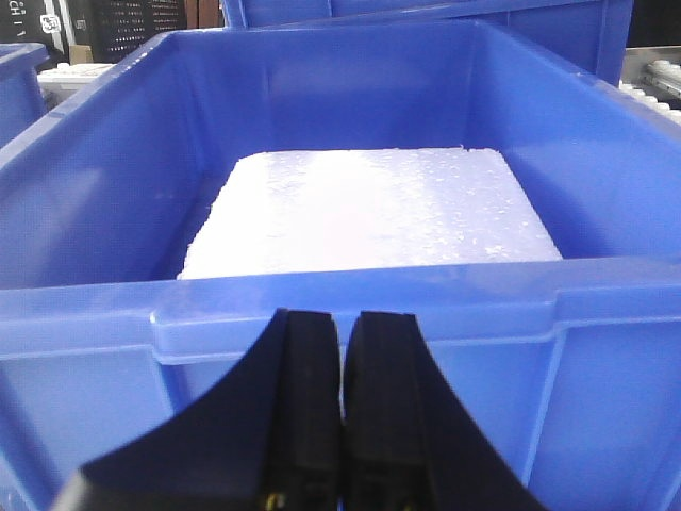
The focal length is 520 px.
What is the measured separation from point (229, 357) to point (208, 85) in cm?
47.1

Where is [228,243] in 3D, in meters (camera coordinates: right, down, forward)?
(-0.071, 0.008, 0.371)

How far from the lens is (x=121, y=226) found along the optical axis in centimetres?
38.2

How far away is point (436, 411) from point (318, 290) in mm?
86

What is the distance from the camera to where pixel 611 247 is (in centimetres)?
30.6

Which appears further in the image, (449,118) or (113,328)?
(449,118)

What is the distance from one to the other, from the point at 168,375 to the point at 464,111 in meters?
0.50

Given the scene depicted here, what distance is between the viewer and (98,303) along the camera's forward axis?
0.17 meters

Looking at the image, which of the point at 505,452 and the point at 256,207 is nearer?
the point at 505,452

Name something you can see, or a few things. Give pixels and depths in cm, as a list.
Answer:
- white foam slab (374, 213): 39.9 cm

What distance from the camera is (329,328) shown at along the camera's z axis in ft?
0.37

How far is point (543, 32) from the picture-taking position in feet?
1.95

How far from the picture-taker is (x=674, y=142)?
254mm

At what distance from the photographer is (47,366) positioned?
0.592 feet

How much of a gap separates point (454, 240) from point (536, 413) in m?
0.17

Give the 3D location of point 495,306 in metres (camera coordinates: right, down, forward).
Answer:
(0.052, 0.023, 0.163)

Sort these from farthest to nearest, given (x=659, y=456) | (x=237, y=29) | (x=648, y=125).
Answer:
(x=237, y=29), (x=648, y=125), (x=659, y=456)

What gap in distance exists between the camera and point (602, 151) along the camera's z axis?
315 millimetres
